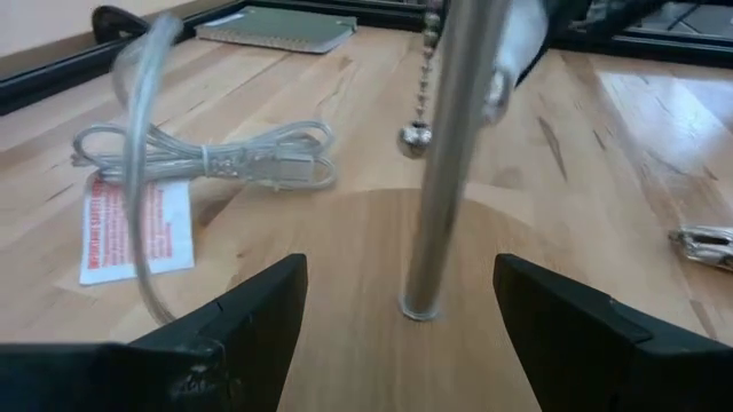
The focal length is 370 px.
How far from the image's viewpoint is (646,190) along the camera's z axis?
247 mm

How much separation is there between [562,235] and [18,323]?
26.1 centimetres

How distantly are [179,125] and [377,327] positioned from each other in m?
0.25

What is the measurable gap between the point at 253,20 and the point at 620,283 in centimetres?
53.4

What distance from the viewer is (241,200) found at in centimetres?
22.0

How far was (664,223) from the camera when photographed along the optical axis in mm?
220

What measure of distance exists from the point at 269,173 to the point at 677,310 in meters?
0.22

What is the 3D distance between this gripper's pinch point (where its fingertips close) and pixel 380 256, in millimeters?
34

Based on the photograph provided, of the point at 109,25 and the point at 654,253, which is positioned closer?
the point at 654,253

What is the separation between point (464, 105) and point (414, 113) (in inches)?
9.74

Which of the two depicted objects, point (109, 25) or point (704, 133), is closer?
point (704, 133)

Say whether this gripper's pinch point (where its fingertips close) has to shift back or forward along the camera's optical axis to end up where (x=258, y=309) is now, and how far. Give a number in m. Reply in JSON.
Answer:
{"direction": "back", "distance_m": 0.036}

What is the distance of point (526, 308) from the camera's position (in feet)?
0.29

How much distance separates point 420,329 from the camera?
119 millimetres

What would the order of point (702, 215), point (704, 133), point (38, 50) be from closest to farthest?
point (702, 215) → point (704, 133) → point (38, 50)

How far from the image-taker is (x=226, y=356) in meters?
0.06

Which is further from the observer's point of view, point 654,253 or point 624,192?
point 624,192

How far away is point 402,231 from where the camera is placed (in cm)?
15.5

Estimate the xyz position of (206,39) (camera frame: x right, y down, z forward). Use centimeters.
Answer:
(-20.8, -21.7, 47.0)

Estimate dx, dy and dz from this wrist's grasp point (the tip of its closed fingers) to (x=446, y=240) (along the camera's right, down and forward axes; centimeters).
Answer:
(1.2, -1.0, 0.0)

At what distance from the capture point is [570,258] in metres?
0.19

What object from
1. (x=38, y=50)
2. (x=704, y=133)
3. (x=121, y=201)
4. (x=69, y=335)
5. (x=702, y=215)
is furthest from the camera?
(x=38, y=50)

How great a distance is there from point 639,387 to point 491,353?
0.190 feet

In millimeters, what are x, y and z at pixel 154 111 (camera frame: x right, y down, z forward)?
(-180, -82, 307)

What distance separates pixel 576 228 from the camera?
213mm

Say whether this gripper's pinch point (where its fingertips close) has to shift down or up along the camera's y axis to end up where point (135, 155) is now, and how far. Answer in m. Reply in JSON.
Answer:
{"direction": "up", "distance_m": 0.036}

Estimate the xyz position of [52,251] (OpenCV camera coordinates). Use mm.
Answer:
(-158, 21, 183)
